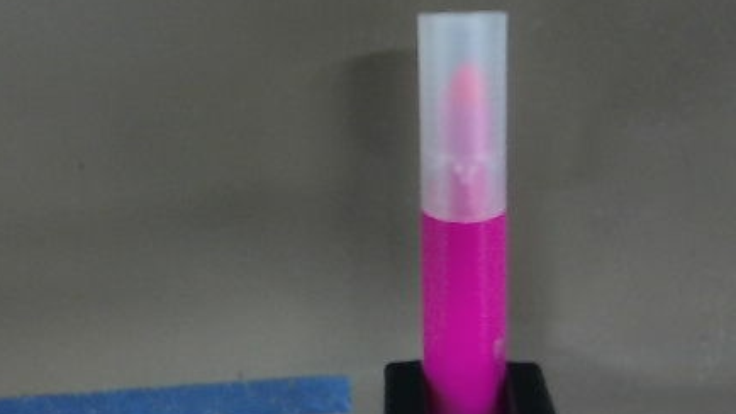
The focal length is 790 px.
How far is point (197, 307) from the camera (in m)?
0.183
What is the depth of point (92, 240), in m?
0.183
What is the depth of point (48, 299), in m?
0.189
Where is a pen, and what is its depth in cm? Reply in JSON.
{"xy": [462, 44], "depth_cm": 13.3}
